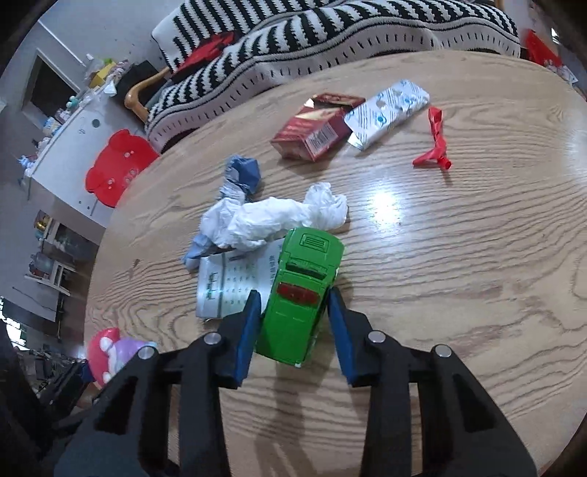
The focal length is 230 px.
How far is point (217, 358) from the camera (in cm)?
6.9
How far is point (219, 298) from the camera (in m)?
0.171
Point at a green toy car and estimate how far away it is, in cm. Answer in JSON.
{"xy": [301, 289], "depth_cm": 11.3}
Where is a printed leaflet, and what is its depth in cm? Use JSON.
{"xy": [235, 286], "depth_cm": 16.8}
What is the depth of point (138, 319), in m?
0.233
